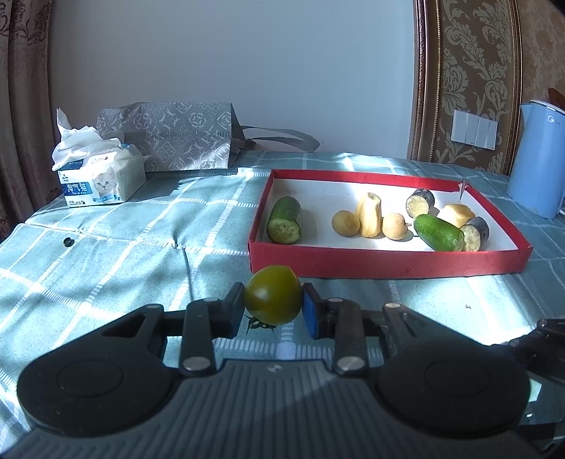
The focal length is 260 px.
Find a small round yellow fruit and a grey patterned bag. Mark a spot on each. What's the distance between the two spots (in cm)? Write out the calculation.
Small round yellow fruit: pixel (346, 224), depth ≈ 26.2 cm
Grey patterned bag: pixel (181, 136), depth ≈ 43.7 cm
Gap across the image ≈ 28.8 cm
Depth gap = 43.7 − 26.2 = 17.5 cm
Straight-line distance = √(gap across the image² + depth gap²) = √(28.8² + 17.5²) = 33.7 cm
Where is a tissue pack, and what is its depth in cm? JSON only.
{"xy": [106, 177], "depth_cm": 33.0}
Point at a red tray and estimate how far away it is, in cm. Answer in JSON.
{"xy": [322, 254], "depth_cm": 20.5}
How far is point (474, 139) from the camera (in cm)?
55.4
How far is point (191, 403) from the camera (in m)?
0.046
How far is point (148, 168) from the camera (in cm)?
43.2
